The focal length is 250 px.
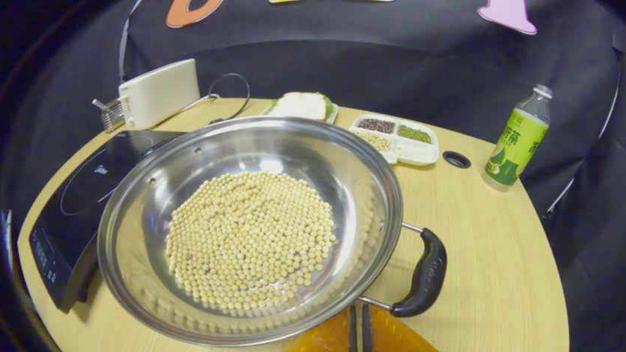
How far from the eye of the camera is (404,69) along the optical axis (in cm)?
55.4

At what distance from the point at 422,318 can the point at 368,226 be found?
106 millimetres

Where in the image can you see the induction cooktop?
(74, 194)

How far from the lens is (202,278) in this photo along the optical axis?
17.2cm

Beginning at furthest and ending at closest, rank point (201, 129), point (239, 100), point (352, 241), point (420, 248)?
point (239, 100) → point (201, 129) → point (420, 248) → point (352, 241)

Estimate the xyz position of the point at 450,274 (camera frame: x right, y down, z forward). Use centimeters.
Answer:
(13.4, 10.8, 18.8)

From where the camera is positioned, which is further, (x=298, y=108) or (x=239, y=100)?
(x=239, y=100)

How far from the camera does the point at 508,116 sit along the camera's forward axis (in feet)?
1.64

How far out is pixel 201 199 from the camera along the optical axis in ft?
0.79

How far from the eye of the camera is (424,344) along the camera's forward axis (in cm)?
7.2

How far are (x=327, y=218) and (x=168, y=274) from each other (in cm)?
16.3

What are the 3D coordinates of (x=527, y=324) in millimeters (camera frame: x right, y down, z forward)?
(209, 159, 117)

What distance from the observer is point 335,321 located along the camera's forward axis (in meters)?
0.10

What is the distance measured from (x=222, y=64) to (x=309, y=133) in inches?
25.79

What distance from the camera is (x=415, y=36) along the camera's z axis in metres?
0.49

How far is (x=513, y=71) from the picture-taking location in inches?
16.42

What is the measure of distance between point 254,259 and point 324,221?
75mm

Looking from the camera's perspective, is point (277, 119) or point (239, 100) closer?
point (277, 119)
